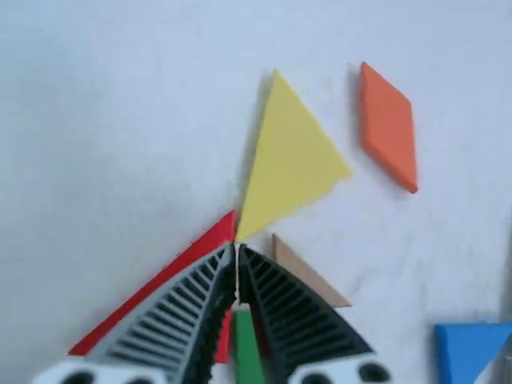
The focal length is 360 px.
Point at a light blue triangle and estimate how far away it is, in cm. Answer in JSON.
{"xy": [468, 352], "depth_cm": 15.2}
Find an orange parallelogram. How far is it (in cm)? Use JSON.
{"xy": [390, 127], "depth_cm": 17.7}
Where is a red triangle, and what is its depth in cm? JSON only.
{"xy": [210, 241], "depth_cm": 15.7}
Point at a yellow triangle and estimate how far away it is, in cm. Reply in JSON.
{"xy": [288, 160], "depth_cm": 16.8}
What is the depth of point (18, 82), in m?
0.184
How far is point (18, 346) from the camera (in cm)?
15.2
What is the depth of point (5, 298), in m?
0.157
